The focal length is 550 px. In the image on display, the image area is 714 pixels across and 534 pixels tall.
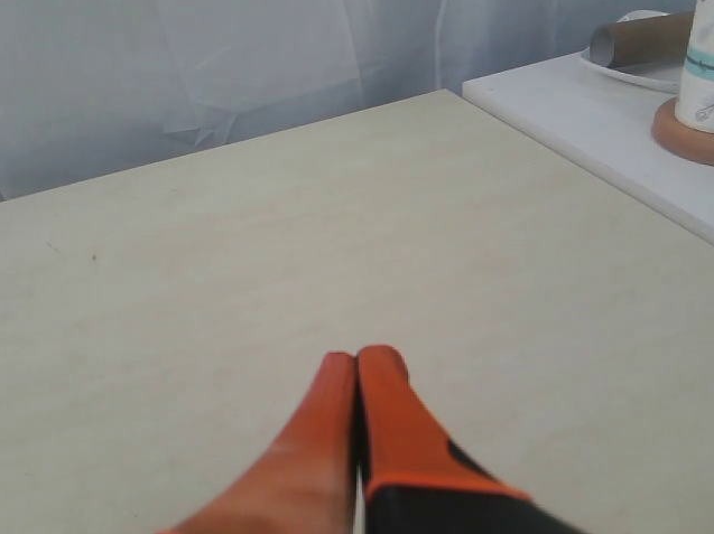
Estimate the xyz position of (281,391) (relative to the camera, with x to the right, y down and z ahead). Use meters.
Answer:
(-0.047, 0.078, 0.350)

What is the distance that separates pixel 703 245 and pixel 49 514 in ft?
1.501

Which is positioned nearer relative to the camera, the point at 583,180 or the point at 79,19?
the point at 583,180

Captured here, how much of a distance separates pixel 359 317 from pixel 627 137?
34.3cm

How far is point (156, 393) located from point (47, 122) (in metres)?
0.448

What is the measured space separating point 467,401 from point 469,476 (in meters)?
0.265

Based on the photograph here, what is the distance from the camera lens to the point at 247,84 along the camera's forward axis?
2.274 ft

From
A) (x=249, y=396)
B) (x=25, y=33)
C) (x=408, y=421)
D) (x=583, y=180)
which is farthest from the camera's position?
(x=25, y=33)

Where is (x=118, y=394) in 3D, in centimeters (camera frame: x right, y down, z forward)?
(-15.5, 8.3, 36.4)

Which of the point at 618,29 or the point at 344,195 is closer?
the point at 344,195

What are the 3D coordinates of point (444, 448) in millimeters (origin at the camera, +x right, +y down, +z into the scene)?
(12, 25, 79)

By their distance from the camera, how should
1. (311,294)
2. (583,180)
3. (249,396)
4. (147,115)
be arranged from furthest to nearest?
(147,115), (583,180), (311,294), (249,396)

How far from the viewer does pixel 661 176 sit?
0.480 m

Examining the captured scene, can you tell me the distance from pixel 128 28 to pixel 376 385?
64.7 centimetres

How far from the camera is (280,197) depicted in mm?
545

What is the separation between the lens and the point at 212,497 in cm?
29.9

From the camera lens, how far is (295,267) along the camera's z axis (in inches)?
17.70

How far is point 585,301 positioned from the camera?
38.0 centimetres

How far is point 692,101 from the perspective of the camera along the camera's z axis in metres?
0.486

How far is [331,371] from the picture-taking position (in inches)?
4.14

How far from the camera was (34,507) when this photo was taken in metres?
0.307

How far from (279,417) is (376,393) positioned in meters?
0.253

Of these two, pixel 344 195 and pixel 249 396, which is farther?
pixel 344 195
